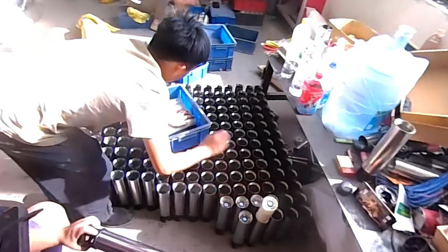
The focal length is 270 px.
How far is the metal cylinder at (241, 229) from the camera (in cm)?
136.5
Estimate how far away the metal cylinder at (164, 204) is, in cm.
141.7
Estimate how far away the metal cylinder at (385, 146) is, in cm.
100.2
